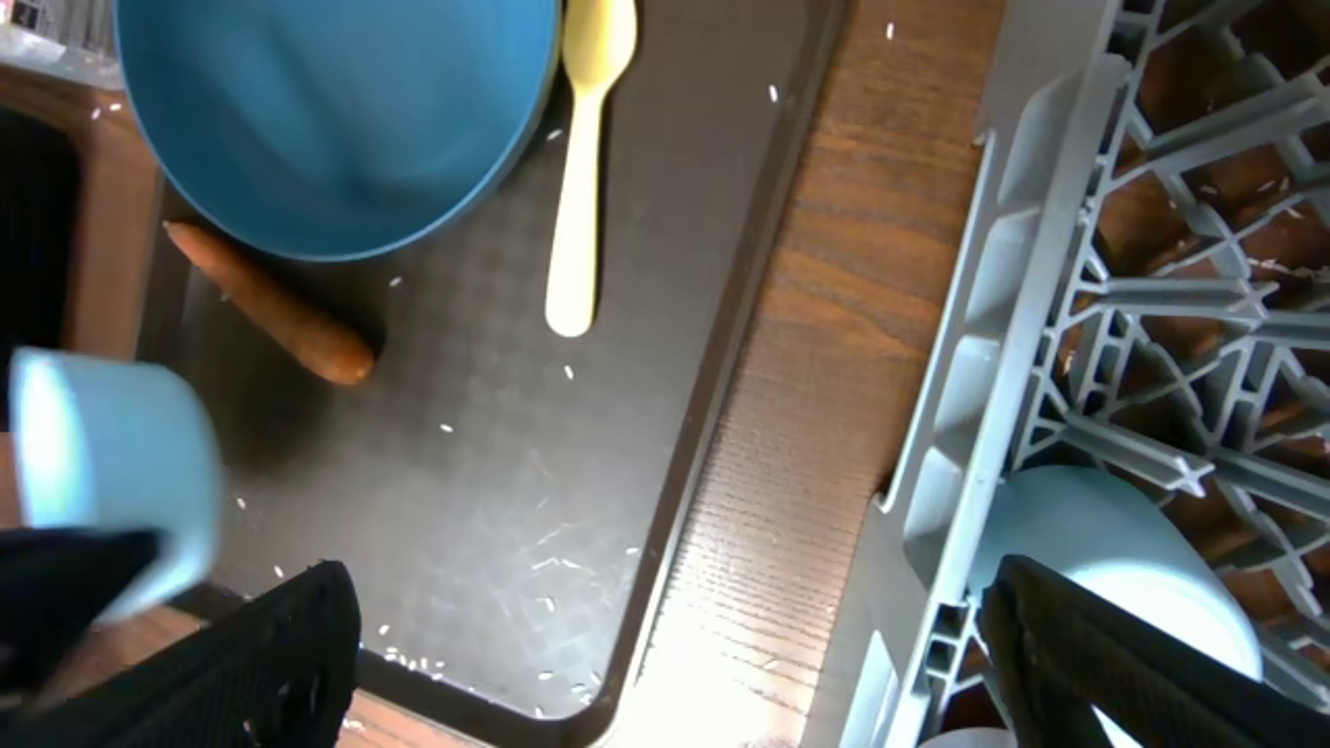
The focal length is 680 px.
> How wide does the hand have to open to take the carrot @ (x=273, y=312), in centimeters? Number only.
2.5
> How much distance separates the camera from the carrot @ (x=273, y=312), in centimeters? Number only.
31.8
